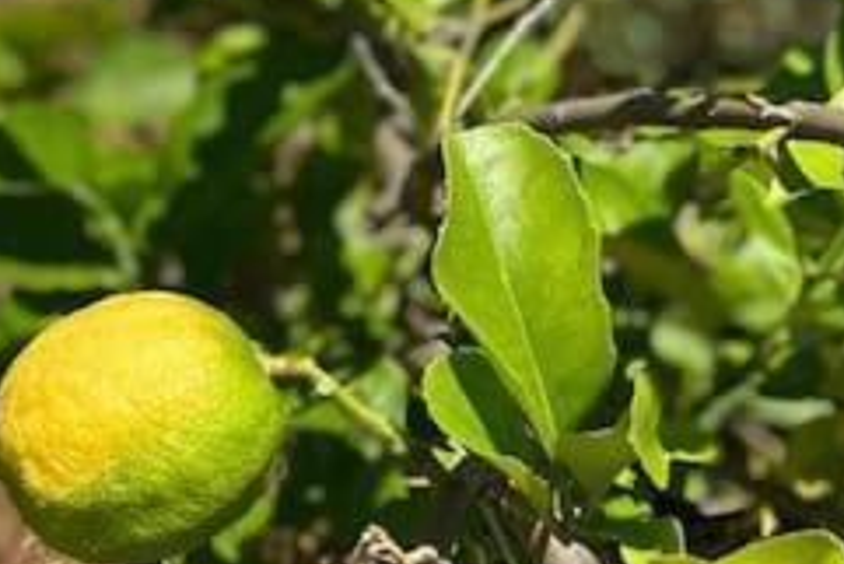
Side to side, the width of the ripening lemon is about 2 inches.
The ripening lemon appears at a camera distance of 31 inches.
